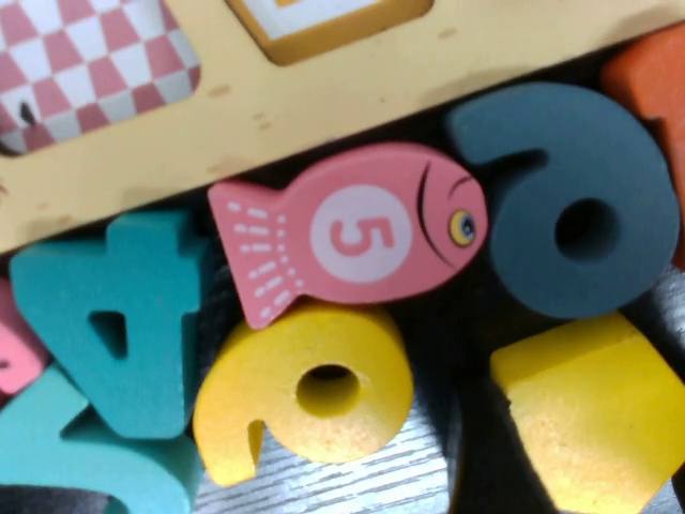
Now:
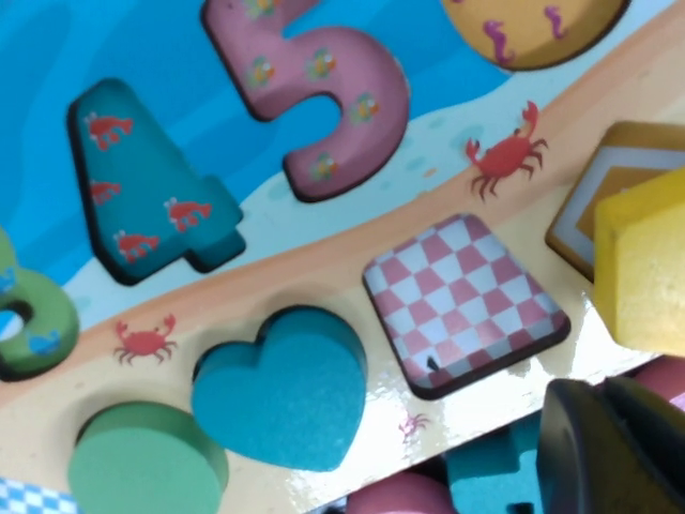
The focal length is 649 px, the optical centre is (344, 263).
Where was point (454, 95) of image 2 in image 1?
out of view
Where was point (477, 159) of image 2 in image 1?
out of view
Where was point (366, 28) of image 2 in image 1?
out of view
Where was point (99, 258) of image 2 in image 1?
out of view
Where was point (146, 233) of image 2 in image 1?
out of view
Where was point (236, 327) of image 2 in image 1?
out of view
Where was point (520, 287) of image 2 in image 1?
[152, 15]
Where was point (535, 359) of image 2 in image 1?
[163, 130]
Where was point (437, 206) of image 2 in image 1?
out of view
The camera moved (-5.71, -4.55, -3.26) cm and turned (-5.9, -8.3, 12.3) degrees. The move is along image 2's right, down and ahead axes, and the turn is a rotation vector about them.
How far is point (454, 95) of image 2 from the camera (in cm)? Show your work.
Same point in image 1: out of view, so can't triangulate
Depth ≈ 11.0 cm
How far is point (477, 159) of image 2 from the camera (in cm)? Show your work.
Same point in image 1: out of view, so can't triangulate
Depth ≈ 11.4 cm
